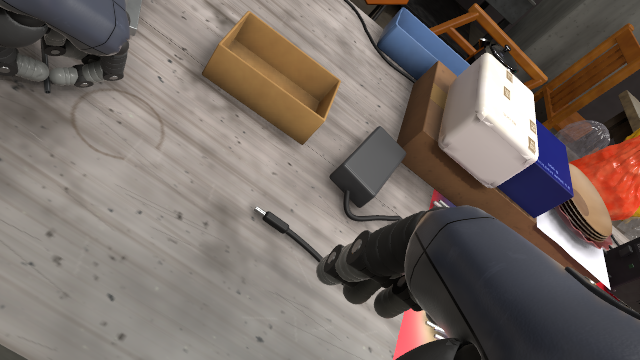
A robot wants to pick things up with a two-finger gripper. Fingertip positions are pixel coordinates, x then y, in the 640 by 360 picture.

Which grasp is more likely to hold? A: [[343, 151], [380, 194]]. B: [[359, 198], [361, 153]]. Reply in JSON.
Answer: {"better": "A", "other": "too_narrow"}

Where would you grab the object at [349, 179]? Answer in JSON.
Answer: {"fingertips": [[340, 150], [383, 195]]}

